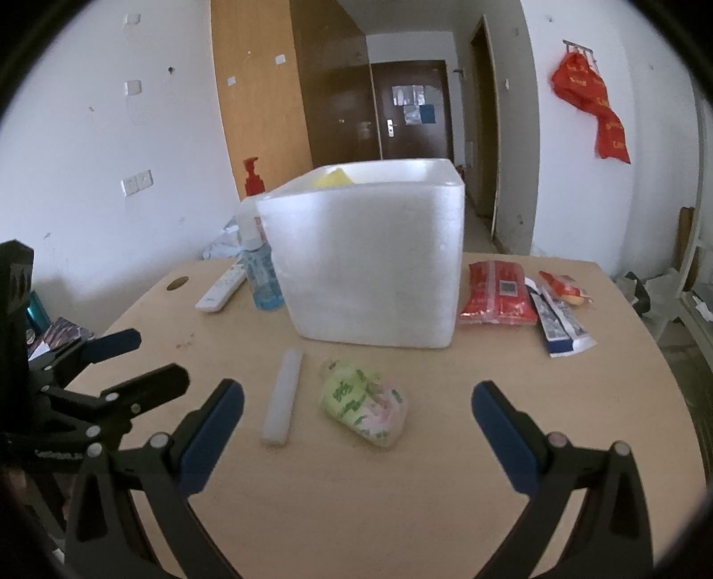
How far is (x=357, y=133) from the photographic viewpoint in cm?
232.3

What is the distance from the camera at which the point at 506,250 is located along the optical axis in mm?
1794

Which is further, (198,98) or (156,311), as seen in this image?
(198,98)

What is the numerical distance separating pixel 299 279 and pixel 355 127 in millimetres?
2601

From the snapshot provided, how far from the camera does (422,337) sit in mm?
259

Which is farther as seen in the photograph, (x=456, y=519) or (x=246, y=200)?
(x=246, y=200)

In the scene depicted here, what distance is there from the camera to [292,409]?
230 millimetres

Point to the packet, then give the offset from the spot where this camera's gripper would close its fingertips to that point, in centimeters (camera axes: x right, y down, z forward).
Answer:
(363, 401), offset (0.4, 3.9, 7.3)

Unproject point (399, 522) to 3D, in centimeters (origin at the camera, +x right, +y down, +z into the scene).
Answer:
(2.8, 14.8, 13.8)

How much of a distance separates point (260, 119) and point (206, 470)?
1.790 meters

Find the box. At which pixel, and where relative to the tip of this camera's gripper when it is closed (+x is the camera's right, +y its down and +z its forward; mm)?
[369, 263], offset (9, -69, 94)

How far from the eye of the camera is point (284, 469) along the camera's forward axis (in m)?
0.181

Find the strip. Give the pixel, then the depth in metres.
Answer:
(282, 396), 0.235 metres

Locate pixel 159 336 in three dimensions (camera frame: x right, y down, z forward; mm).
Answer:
(-311, 53, 347)

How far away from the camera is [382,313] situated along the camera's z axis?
0.831 feet

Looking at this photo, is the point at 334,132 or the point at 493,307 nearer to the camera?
the point at 493,307

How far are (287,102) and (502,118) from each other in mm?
1481

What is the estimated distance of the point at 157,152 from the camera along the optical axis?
950 millimetres

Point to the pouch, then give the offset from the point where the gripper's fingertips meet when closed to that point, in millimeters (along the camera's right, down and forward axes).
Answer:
[497, 292], offset (152, -48, 142)

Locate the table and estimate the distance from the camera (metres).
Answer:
(401, 490), 0.159 metres

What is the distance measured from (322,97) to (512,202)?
1486 millimetres

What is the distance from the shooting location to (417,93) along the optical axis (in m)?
2.836
